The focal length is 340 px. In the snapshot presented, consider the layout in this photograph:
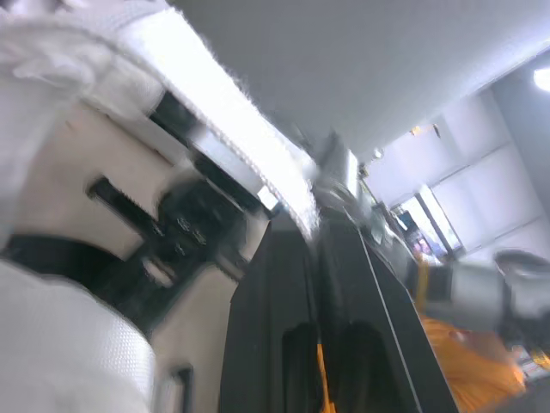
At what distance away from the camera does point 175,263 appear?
164 mm

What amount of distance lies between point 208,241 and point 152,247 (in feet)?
0.094

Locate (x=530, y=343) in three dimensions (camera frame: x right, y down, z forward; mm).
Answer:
(217, 119, 284)

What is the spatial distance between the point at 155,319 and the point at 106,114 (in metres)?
0.204

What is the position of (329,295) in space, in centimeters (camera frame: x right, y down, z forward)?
(1.0, 1.7, 6.3)

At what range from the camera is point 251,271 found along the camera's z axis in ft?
0.219

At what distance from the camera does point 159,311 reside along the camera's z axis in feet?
0.512

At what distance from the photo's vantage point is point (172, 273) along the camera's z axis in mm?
163

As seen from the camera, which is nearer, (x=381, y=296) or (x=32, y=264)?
(x=381, y=296)

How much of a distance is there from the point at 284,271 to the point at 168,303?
113 millimetres

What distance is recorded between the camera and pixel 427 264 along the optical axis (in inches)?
13.02

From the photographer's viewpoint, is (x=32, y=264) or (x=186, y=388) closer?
(x=32, y=264)

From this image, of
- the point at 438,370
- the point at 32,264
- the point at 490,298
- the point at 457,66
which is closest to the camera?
the point at 438,370

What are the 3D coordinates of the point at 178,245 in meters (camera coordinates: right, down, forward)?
(-0.048, 0.020, 0.164)

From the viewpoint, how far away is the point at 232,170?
5.26 inches

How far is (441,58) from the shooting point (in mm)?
513

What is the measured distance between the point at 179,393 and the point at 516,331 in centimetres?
28.3

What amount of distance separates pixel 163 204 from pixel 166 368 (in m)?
0.103

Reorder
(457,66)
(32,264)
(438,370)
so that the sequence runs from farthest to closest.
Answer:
(457,66) → (32,264) → (438,370)

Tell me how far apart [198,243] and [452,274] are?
25.9cm

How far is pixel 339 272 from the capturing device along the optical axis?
6.3 cm

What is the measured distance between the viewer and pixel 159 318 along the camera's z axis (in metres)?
0.156

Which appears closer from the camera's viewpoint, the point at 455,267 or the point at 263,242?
the point at 263,242
